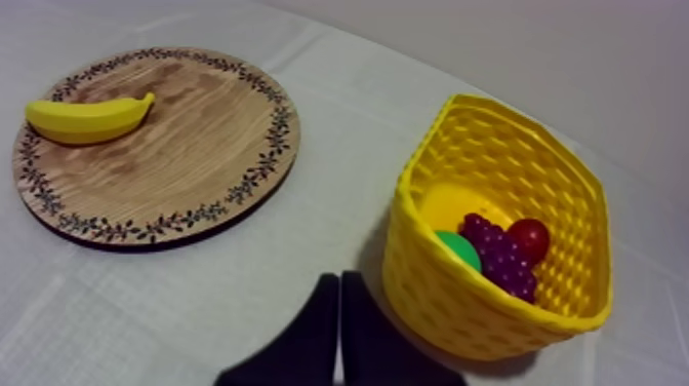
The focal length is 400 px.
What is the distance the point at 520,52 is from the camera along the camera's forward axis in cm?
54.9

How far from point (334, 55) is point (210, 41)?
0.577ft

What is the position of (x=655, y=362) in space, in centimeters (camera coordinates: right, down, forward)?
(33.1, 18.5, 31.8)

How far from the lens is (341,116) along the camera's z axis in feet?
1.460

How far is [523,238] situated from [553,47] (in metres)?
0.352

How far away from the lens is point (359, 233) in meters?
0.339

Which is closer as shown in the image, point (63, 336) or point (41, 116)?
point (63, 336)

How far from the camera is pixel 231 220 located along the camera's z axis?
31.1 cm

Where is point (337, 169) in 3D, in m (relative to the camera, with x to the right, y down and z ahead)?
(-0.016, -0.024, 0.384)

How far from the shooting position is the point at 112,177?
304mm

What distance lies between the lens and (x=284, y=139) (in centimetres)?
37.6

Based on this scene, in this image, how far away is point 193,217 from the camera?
0.956 ft

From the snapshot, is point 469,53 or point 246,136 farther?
point 469,53

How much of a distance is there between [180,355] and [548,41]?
60.6 cm

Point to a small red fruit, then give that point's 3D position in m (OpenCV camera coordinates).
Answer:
[531, 236], at (0.165, 0.039, 0.345)

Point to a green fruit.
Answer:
[453,246]

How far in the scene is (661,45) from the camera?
45.2 cm

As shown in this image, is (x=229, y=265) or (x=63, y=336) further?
(x=229, y=265)

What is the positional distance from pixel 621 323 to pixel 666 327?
0.097m

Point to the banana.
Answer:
[86,117]
